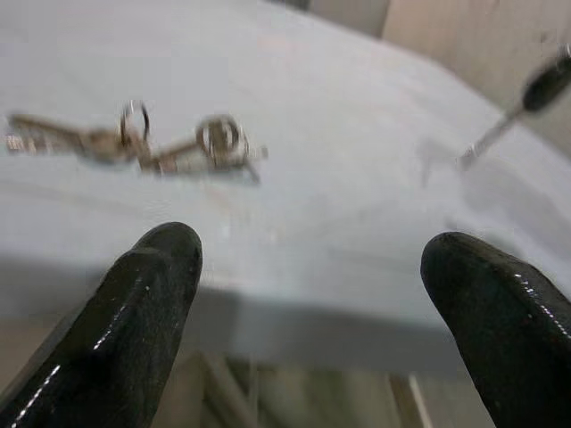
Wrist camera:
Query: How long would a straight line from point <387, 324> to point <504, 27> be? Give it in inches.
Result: 38.9 in.
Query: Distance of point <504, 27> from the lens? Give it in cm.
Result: 85.6 cm.
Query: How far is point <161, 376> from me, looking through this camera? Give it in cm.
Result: 7.6 cm.
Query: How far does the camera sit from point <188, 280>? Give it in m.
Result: 0.089 m.
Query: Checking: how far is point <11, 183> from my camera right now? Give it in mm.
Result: 130 mm.
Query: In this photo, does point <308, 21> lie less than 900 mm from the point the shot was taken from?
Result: Yes.
